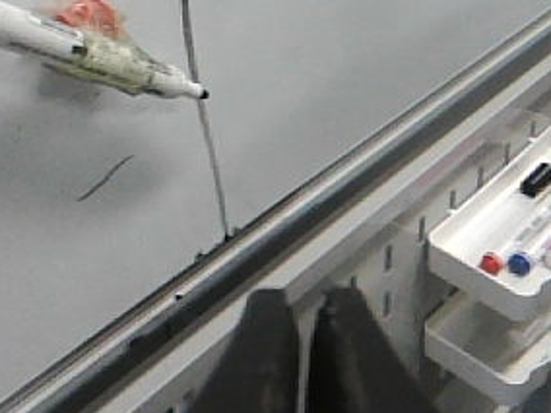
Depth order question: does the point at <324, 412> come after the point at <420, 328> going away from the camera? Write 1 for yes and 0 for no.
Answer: 0
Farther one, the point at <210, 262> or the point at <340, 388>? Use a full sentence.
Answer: Measured from the camera, the farther of the point at <210, 262> and the point at <340, 388> is the point at <210, 262>.
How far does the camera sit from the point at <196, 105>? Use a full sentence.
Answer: Relative to the camera, the point at <196, 105> sits at a depth of 0.432 m.
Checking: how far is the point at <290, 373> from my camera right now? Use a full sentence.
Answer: The point at <290, 373> is at a depth of 0.093 m.
